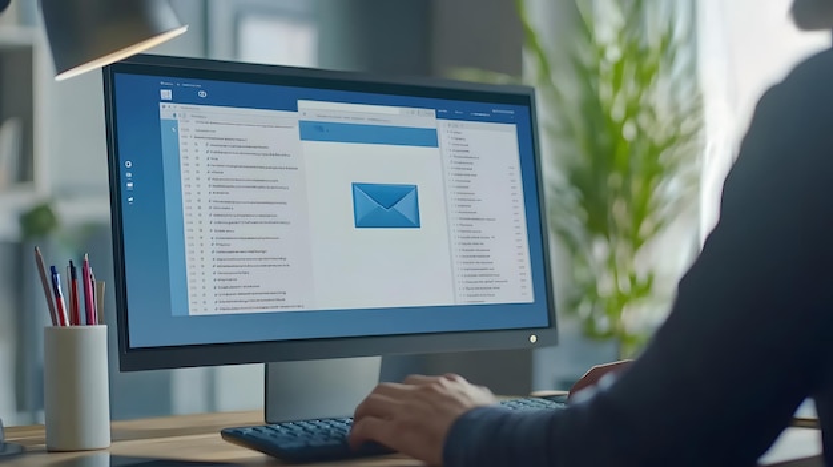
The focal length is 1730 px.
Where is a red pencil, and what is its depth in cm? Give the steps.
Location: (88, 292)
Edges: (84, 253), (92, 323)
Apparent span = √((92 − 84)² + (323 − 253)²) = 70 px
Actual span ≈ 6.8 cm
Distance from the camera = focal length × actual span / apparent span = 1730 × 6.8 / 70 = 168.1 cm
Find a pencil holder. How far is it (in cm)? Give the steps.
Location: (76, 387)
Edges: (73, 326), (79, 450)
Apparent span = √((79 − 73)² + (450 − 326)²) = 124 px
Actual span ≈ 11.7 cm
Distance from the camera = focal length × actual span / apparent span = 1730 × 11.7 / 124 = 163.2 cm
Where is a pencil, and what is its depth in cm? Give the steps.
Location: (45, 285)
Edges: (36, 246), (56, 325)
Apparent span = √((56 − 36)² + (325 − 246)²) = 81 px
Actual span ≈ 7.8 cm
Distance from the camera = focal length × actual span / apparent span = 1730 × 7.8 / 81 = 166.6 cm
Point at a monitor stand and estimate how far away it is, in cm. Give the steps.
Location: (318, 387)
Edges: (266, 398), (378, 374)
Apparent span = √((378 − 266)² + (398 − 374)²) = 115 px
Actual span ≈ 11.9 cm
Distance from the camera = focal length × actual span / apparent span = 1730 × 11.9 / 115 = 179.0 cm
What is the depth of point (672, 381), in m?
1.303
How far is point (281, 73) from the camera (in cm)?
178.3
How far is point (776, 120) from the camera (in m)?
1.316
